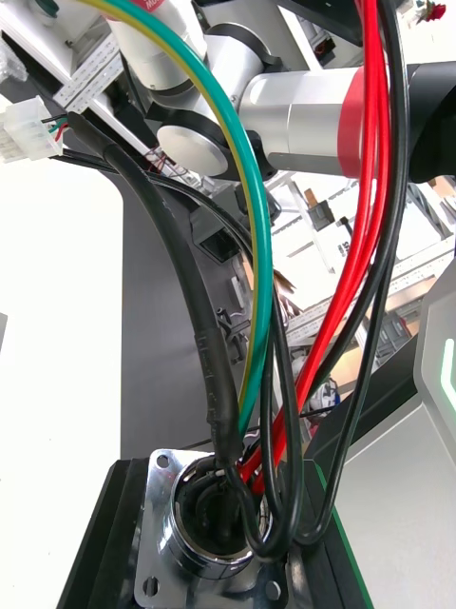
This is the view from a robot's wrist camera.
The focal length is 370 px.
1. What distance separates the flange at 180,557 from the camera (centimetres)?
About 8.5 cm.
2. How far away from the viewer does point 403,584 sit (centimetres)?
About 18.2 cm.
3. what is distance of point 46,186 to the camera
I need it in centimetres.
About 69.8 cm.
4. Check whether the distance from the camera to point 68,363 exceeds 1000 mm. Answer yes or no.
No.
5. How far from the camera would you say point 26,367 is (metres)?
About 0.500 m.
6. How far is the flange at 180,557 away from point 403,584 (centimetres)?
About 16.0 cm.
